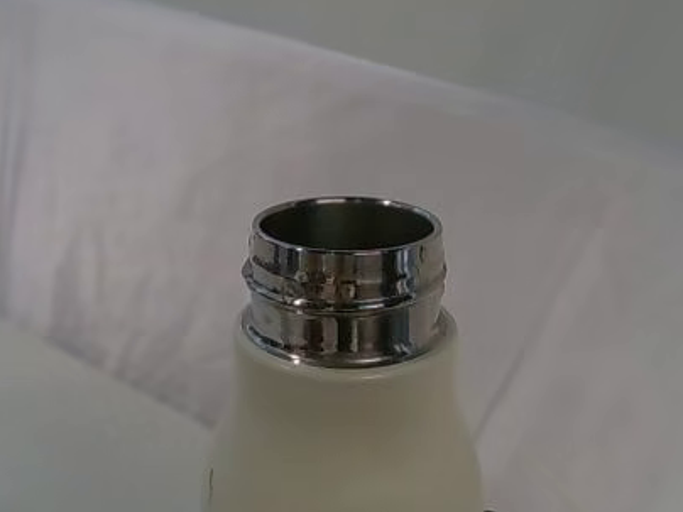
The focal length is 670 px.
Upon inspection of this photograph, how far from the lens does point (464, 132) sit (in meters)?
0.490

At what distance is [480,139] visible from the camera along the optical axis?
486 mm

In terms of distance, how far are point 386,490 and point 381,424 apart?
0.049ft

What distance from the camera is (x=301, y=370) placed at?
129 millimetres

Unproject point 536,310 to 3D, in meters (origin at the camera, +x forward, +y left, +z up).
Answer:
(0.482, -0.140, -0.039)

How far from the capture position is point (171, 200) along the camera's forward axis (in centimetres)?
60.1

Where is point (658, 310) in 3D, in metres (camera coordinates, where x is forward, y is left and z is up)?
(0.453, -0.213, -0.037)

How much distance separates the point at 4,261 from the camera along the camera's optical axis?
698 millimetres

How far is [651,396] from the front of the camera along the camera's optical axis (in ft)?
1.515

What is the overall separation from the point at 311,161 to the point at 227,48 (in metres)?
0.119

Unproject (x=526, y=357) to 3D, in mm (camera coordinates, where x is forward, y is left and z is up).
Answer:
(490, -136, -75)

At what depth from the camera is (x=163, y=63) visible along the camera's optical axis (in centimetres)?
58.4

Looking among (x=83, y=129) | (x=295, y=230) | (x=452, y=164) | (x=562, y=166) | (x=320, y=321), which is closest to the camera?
(x=320, y=321)

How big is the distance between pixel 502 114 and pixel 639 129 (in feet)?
0.840

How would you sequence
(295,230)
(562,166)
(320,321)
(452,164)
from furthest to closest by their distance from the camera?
(452,164) → (562,166) → (295,230) → (320,321)

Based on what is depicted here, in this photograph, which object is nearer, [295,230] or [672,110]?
[295,230]

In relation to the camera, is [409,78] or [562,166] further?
[409,78]

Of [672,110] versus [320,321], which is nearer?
[320,321]

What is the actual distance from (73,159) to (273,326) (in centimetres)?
57.3

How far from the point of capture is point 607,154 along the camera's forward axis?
454 mm

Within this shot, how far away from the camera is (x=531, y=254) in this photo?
0.479 meters

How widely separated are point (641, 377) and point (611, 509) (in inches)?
4.15

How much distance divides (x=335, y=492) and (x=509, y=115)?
0.397m
